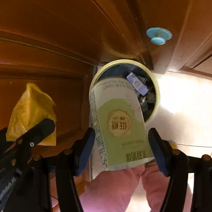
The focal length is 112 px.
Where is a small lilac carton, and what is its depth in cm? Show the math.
Position in the image: (137, 83)
Endpoints: (128, 75), (146, 93)
Apparent size = sqrt((146 - 128)^2 + (93 - 75)^2) = 25 px
Actual size ≈ 10.7 cm
Distance = focal length * actual size / apparent size = 112 * 10.7 / 25 = 47.9 cm
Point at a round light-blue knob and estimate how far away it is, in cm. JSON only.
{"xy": [159, 36], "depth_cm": 13.1}
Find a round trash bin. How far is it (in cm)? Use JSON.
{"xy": [158, 92], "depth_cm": 32.2}
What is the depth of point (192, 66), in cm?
32.4
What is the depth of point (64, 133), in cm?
43.1
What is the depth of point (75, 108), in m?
0.49
